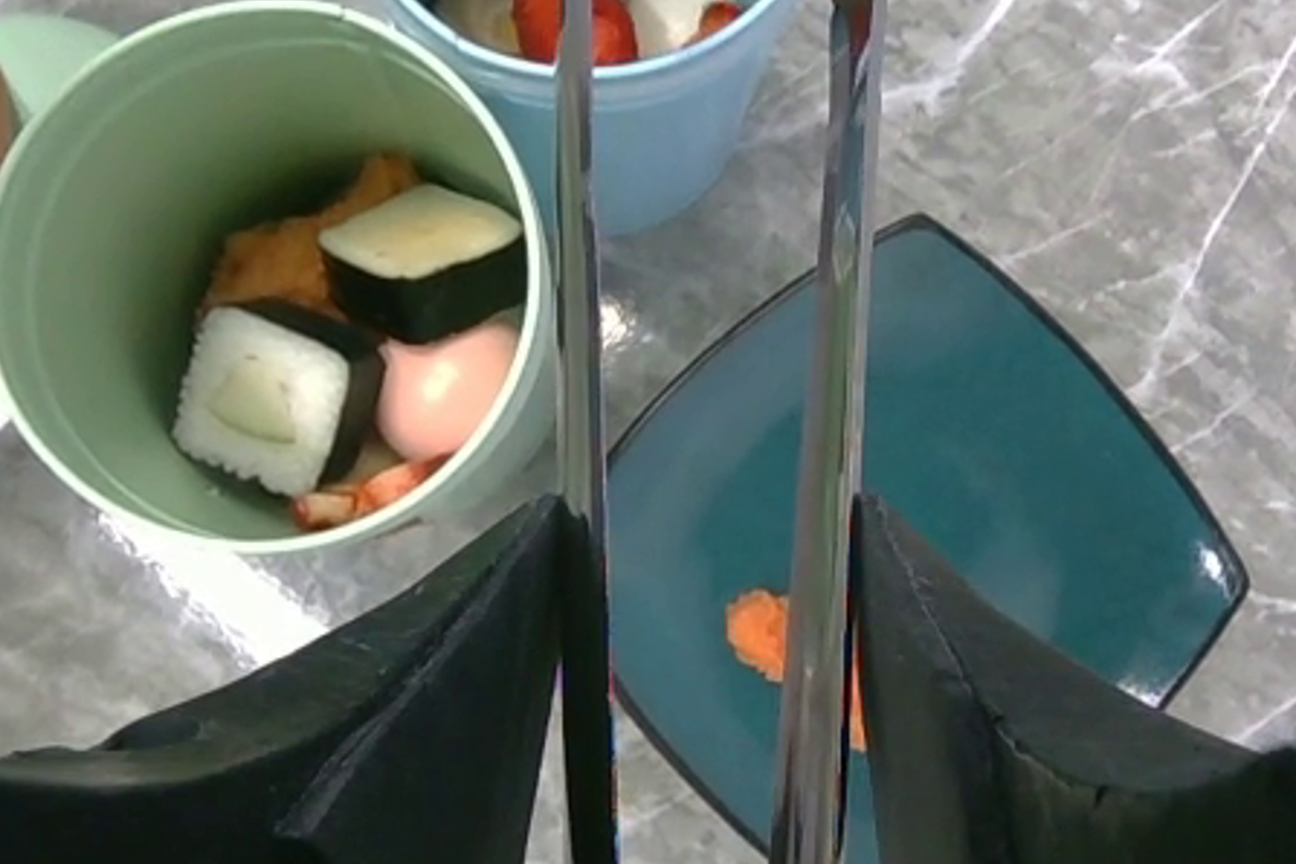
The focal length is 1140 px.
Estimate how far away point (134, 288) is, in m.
0.27
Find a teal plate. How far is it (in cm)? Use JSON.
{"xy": [1010, 450], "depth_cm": 37.3}
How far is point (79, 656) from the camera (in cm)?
35.0
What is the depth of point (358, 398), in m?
0.28
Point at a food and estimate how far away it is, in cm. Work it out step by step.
Pixel: (276, 404)
Edges: (189, 362), (370, 431)
Size in pixels = √((370 - 189)² + (431 - 362)²) = 194 px
Actual size ≈ 4.6 cm
Distance from the camera = focal length × actual size / size in pixels = 1140 × 4.6 / 194 = 27.0 cm
